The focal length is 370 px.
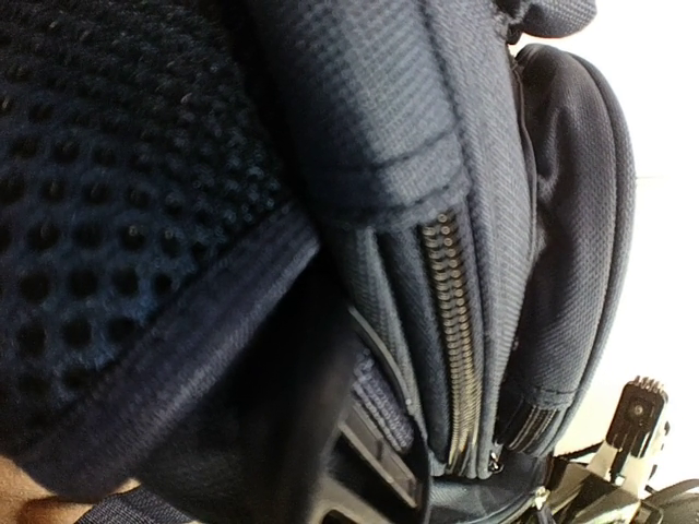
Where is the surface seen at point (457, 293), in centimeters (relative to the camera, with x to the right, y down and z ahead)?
(2.6, 0.5, 9.3)

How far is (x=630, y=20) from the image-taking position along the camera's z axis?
14.87 inches

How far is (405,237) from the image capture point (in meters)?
0.081

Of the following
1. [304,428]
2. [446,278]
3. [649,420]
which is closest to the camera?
[304,428]

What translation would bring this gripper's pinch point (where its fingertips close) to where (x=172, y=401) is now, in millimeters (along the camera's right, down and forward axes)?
(-32, -31, -39)

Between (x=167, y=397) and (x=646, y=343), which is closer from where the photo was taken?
(x=167, y=397)

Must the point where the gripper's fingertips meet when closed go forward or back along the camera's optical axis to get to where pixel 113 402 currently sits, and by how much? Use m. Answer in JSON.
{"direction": "back", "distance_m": 0.045}

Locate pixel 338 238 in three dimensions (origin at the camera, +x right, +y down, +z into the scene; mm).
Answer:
(-5, -8, 83)

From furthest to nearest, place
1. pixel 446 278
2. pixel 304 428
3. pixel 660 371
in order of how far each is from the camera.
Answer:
pixel 660 371
pixel 446 278
pixel 304 428

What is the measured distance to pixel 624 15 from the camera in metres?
0.378

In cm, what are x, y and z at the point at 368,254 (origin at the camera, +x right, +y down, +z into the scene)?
(0.2, -0.4, 8.3)

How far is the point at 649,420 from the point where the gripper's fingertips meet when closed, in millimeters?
221

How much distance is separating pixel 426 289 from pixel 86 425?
7.8 centimetres

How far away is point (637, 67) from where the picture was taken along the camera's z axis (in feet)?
1.444

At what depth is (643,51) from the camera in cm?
41.0

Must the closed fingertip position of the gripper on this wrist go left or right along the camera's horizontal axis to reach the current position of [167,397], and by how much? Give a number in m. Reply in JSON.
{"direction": "left", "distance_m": 0.033}

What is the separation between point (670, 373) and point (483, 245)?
81.8cm

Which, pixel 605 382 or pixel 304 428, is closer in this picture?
pixel 304 428

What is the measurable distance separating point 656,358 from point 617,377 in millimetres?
100

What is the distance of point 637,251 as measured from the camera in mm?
698

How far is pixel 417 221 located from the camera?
0.079 meters

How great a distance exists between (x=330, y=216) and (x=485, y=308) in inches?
2.03

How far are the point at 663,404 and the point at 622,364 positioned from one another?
2.016 feet

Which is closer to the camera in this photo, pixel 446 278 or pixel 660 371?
pixel 446 278

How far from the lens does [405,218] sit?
0.078 metres

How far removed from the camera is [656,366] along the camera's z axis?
1.943 feet
